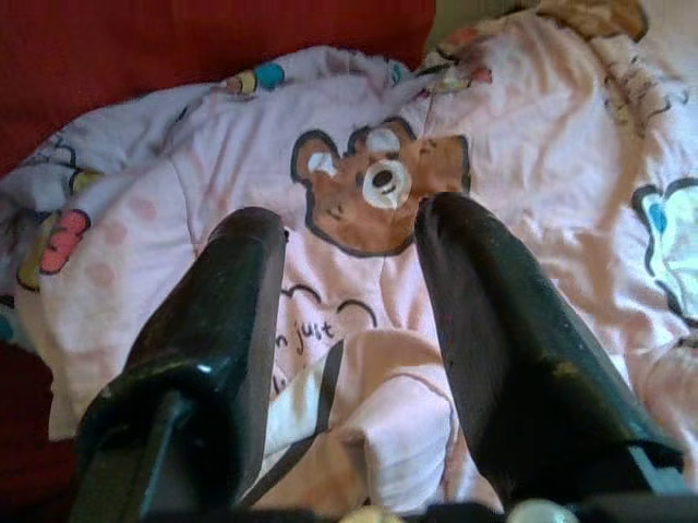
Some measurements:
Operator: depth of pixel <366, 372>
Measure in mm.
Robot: 298 mm
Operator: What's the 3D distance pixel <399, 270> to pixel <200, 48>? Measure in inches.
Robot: 12.3 in
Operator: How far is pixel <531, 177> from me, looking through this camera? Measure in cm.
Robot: 46.9 cm
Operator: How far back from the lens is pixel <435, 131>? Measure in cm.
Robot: 51.4 cm
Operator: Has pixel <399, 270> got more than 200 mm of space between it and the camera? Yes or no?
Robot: yes
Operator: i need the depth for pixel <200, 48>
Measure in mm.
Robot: 459 mm
